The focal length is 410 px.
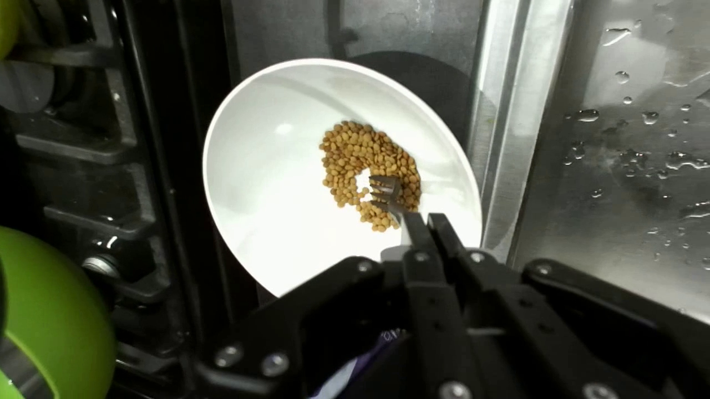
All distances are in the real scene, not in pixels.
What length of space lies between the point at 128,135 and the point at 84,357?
0.148 metres

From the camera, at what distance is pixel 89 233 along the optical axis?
0.403 meters

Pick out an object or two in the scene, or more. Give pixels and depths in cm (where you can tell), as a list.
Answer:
- lentils (349, 158): 27.6 cm
- fork (394, 193)
- white bowl (260, 165): 27.3 cm

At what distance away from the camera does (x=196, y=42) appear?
0.907 feet

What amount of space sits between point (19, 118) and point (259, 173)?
0.233 meters

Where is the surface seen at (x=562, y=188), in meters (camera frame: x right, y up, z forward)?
(0.194, 0.010, 0.382)

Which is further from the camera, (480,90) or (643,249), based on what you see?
(643,249)

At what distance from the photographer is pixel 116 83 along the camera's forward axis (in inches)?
9.36

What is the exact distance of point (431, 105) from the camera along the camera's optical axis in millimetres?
268

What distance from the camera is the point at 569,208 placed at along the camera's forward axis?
389 millimetres

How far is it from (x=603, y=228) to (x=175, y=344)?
15.59 inches

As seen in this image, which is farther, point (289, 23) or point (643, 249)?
point (643, 249)

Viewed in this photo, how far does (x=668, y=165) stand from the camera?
1.124ft

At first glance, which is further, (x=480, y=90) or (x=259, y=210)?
(x=259, y=210)

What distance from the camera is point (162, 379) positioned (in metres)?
0.350

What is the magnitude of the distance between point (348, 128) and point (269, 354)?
197 millimetres

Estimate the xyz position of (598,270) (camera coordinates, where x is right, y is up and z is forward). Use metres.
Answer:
(0.242, -0.071, 0.406)

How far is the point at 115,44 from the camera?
22.9 cm
